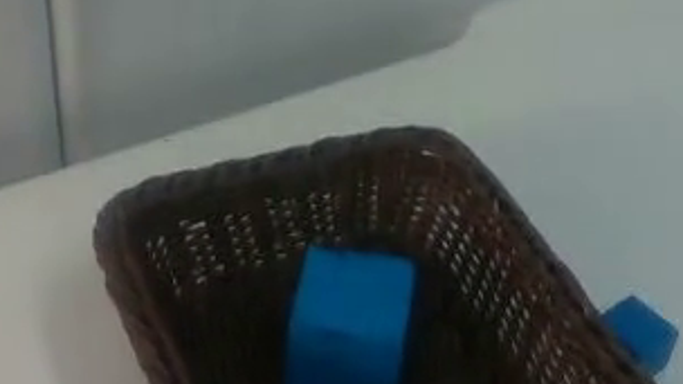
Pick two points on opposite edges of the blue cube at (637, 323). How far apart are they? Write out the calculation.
Physical size ≈ 3.6 cm
Opposite edges: (619, 301), (669, 362)
Size in the image = √((669 − 619)² + (362 − 301)²) = 79 px
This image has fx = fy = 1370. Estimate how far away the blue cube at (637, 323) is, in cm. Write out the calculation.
Distance from the camera = focal length × physical size / size in the image = 1370 × 3.6 / 79 = 62.4 cm
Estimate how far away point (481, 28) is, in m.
0.882
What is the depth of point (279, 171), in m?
0.651
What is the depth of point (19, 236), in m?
0.701
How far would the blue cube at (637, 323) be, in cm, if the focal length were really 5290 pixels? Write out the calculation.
Distance from the camera = focal length × physical size / size in the image = 5290 × 3.6 / 79 = 241.1 cm
